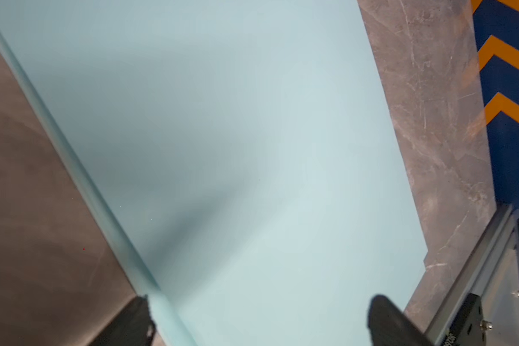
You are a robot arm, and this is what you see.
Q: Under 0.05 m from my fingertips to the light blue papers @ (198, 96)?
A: nope
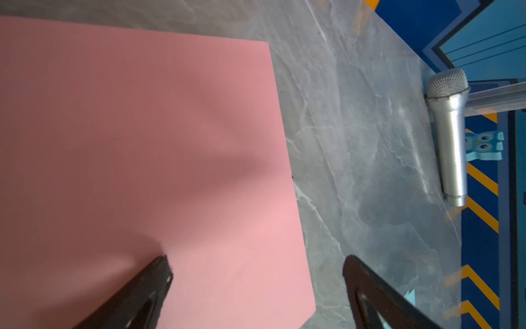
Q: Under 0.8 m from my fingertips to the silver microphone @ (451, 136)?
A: yep
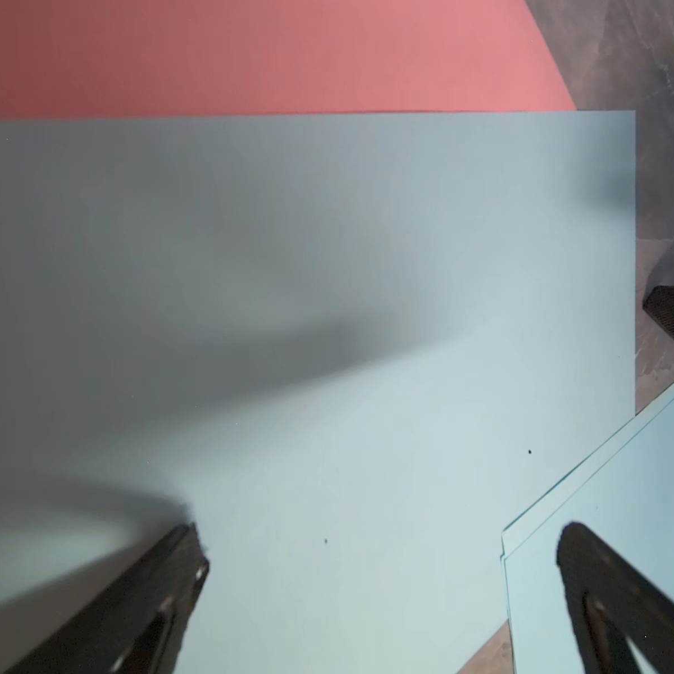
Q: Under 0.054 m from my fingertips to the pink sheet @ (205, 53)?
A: nope
